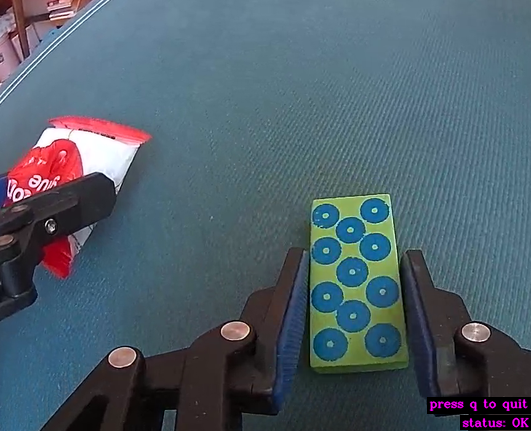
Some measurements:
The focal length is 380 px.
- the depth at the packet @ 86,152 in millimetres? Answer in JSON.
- {"value_mm": 151}
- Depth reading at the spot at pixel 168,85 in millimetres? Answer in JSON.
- {"value_mm": 230}
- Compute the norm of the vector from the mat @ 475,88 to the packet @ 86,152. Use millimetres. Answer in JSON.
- {"value_mm": 190}
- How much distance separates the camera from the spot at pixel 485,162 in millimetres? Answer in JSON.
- {"value_mm": 140}
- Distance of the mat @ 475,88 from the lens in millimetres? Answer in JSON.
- {"value_mm": 164}
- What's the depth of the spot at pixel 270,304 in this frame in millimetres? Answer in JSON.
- {"value_mm": 96}
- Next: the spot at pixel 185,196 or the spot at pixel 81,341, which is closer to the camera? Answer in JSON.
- {"value": "spot at pixel 81,341"}
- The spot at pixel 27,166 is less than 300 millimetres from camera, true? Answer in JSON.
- {"value": true}
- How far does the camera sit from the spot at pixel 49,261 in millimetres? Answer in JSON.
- {"value_mm": 135}
